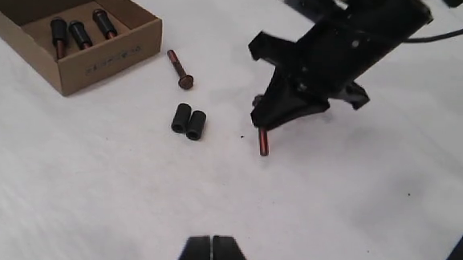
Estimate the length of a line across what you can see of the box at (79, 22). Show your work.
Physical span ≈ 16.2 cm
Edges: (15, 51), (129, 0)
Span in the image = √((129 − 15)² + (51 − 0)²) = 125 px
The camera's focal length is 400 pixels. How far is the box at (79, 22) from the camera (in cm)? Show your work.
Distance from the camera = focal length × physical span ÷ span in the image = 400 × 16.2 ÷ 125 = 51.8 cm
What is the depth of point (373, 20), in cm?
32.5
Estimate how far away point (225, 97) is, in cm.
52.0
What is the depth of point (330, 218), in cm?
43.0
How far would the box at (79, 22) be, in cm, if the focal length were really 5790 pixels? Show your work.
Distance from the camera = focal length × physical span ÷ span in the image = 5790 × 16.2 ÷ 125 = 750.4 cm
